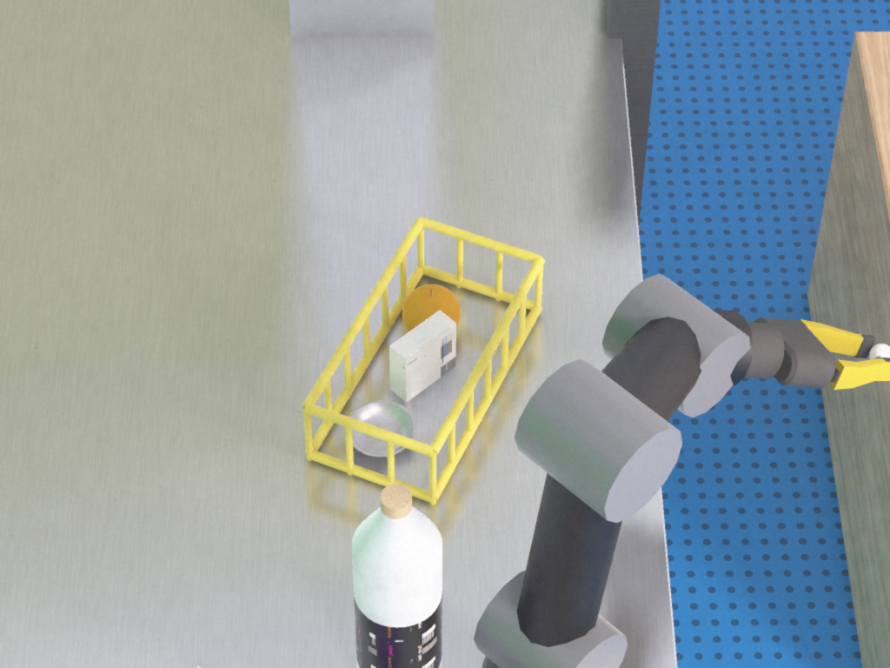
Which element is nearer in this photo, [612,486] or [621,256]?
[612,486]

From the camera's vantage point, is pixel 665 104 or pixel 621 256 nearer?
pixel 621 256

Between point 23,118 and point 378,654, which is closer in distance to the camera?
point 378,654

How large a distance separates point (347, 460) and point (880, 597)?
101.8cm

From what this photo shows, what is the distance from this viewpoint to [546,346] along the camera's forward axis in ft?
9.10

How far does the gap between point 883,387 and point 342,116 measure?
2.814 feet

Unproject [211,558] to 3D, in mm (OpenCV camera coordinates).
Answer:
(-253, 244, 2577)

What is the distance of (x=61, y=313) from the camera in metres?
2.80

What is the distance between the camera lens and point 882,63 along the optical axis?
3.43m

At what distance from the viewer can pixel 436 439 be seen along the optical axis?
2.56 m

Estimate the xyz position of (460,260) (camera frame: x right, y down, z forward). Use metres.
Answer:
(0.018, -0.086, 2.795)

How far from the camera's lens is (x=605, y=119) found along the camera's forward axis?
301.9 centimetres

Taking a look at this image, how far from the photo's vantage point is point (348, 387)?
2.71m

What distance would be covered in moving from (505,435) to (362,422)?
193 mm

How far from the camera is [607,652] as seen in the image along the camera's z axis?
236.3 centimetres

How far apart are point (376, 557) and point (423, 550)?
0.04 meters

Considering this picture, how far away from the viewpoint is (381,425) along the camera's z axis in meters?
2.69
